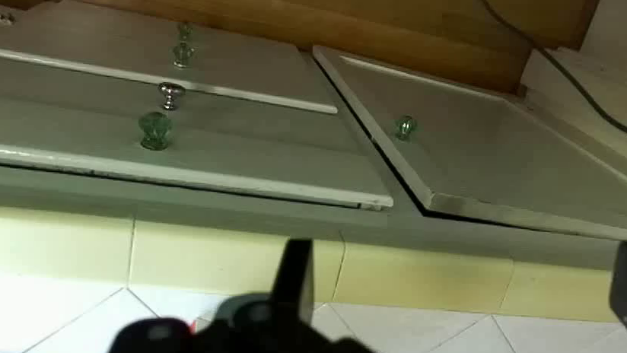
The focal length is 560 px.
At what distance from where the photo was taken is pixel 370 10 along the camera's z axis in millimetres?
1041

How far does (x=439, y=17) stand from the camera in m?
1.062

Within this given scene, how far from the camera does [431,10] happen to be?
3.465ft

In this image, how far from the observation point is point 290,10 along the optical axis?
3.347ft

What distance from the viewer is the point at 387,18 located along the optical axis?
3.445ft

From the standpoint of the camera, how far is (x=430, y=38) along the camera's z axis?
1077mm

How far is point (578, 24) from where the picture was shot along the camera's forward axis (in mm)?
1097

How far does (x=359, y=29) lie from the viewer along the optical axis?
105.0cm
